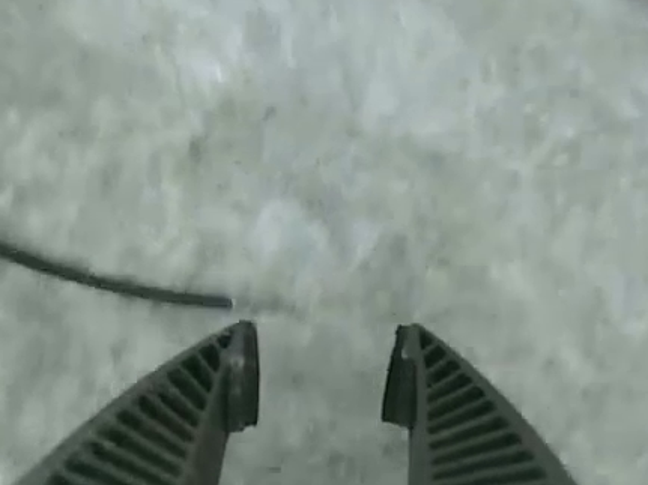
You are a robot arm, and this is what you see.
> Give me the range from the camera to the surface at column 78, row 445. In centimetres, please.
9.3 centimetres.
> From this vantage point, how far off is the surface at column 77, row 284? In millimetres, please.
147 millimetres.
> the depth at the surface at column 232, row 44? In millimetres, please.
174 millimetres.
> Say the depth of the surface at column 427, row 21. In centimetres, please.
19.9 centimetres.
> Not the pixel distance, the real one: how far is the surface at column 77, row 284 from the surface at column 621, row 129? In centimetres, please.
17.1 centimetres.
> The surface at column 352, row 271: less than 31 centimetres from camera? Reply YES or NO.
YES.
